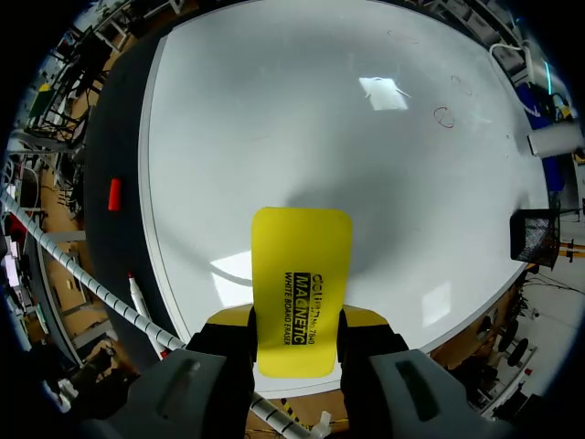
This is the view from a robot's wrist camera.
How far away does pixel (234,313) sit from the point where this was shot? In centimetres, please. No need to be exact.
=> 8
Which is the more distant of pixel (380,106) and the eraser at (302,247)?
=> pixel (380,106)
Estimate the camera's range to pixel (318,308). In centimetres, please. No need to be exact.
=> 9
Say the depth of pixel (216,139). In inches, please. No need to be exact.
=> 6
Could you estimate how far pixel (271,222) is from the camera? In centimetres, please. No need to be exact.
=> 9
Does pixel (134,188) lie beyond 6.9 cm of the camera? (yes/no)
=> Yes.
